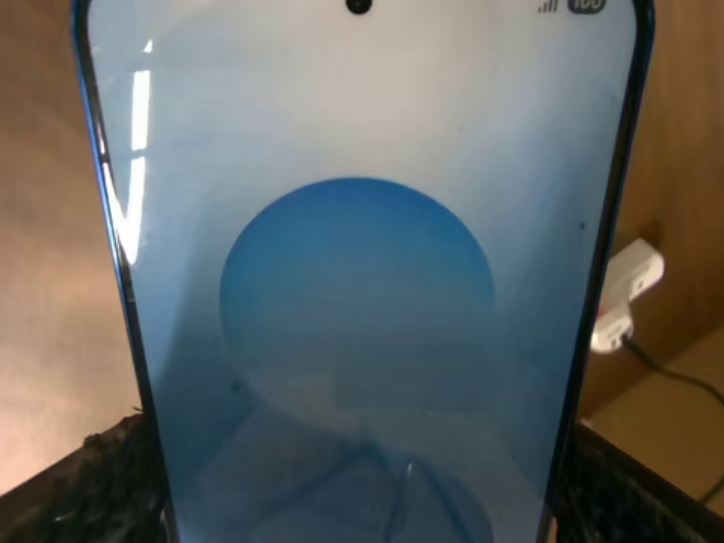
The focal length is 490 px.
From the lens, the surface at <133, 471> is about 81 millimeters away.
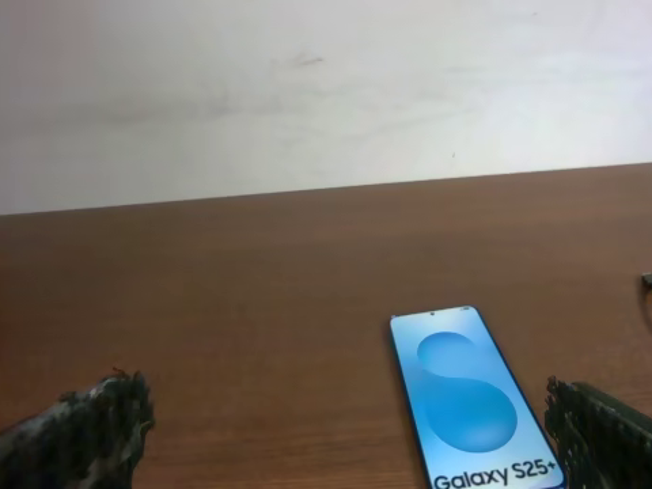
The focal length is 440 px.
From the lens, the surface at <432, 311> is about 360 millimeters away.
